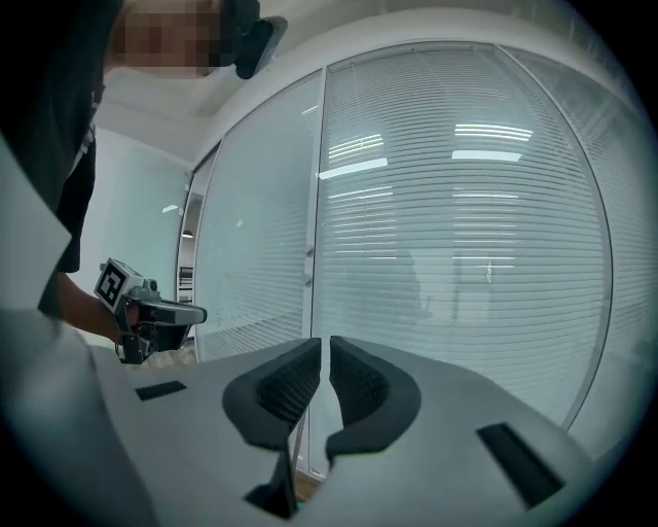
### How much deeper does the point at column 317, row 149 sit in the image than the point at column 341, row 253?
Estimated 7 cm.

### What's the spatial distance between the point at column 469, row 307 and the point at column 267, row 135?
Close to 117 cm.

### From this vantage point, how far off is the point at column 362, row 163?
The camera is 46 cm from the point at column 362, row 163.

